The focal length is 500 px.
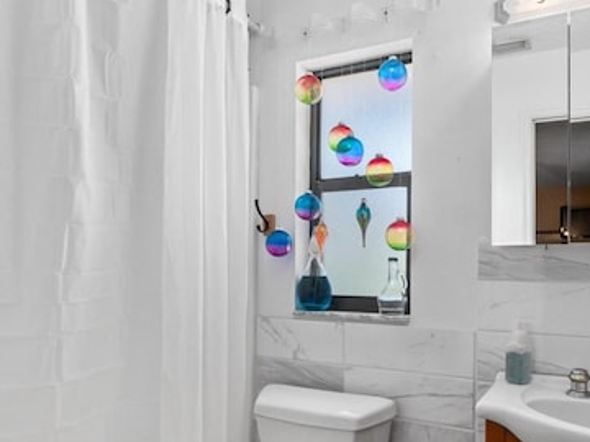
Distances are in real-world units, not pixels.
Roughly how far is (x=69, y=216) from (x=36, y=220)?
7cm

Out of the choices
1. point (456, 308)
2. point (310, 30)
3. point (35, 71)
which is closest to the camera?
point (35, 71)

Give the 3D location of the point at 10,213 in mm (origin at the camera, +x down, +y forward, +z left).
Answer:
(-9, 1213, 629)

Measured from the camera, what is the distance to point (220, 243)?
66.7 inches

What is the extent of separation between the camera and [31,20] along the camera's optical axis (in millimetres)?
1265

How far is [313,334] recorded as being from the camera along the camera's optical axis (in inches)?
70.2

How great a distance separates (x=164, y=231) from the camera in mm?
1511

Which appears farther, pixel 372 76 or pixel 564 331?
pixel 372 76

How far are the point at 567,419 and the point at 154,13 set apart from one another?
163cm

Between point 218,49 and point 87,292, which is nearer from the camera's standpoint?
point 87,292

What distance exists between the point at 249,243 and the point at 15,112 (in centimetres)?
86

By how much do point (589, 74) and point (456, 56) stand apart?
0.41 metres

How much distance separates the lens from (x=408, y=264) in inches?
65.3

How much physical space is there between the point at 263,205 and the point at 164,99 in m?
0.56

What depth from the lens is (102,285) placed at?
139 cm

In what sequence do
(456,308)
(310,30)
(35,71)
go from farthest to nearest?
(310,30), (456,308), (35,71)

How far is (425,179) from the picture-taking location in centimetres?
163

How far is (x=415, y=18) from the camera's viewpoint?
1.69 meters

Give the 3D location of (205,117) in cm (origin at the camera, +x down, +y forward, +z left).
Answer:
(-33, 171, 28)

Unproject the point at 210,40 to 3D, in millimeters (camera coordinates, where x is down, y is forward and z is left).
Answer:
(-578, 1734, 262)

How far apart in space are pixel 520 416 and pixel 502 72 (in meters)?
0.98

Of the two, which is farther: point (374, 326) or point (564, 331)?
point (374, 326)

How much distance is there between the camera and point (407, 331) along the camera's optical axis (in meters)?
1.59
